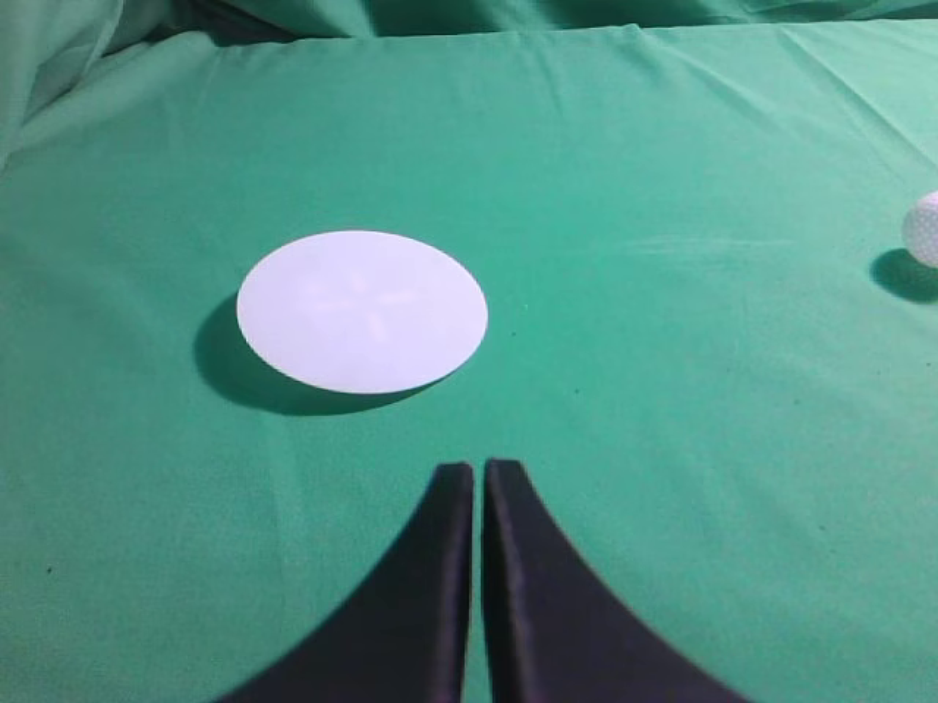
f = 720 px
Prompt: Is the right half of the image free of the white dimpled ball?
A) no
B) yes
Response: A

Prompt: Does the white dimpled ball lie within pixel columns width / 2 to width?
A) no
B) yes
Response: B

